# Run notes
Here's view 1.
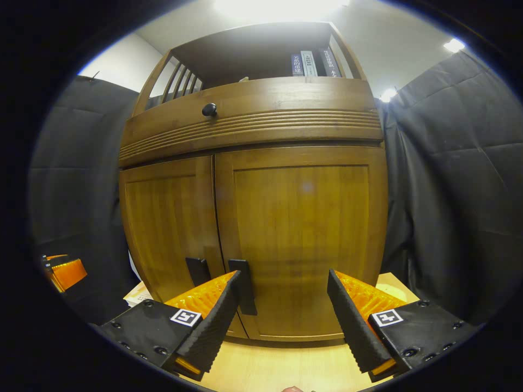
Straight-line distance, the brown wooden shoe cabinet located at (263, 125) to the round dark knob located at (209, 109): 10.3 cm.
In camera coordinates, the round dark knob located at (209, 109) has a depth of 25.4 cm.
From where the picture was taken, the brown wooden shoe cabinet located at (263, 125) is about 25.1 cm away.
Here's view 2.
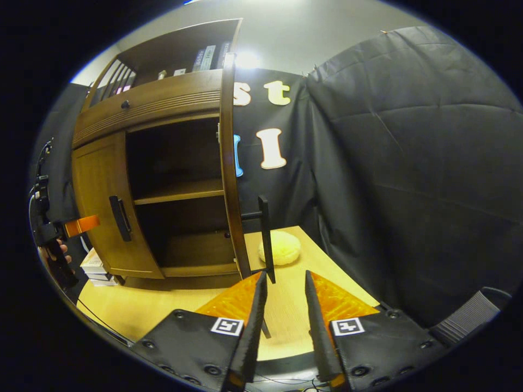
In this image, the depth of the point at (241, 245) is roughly 15.4 cm.
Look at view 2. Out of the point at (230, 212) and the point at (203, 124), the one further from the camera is the point at (203, 124).
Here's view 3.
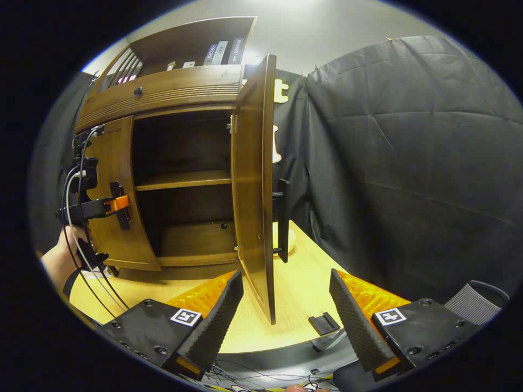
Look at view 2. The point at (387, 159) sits 50.0 cm from the camera.
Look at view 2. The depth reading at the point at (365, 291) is 36.4 cm.
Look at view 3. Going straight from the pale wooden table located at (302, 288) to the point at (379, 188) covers 51.9 cm.
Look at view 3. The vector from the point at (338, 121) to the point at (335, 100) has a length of 14.7 cm.
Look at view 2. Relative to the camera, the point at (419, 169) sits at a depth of 36.9 cm.
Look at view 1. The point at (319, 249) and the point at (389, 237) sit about 107.5 cm from each other.
